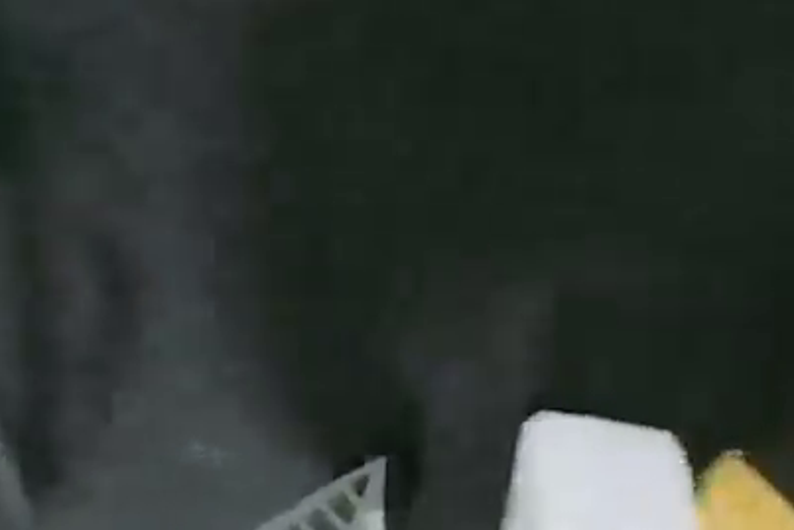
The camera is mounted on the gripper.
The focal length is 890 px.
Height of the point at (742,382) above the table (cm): 0.0
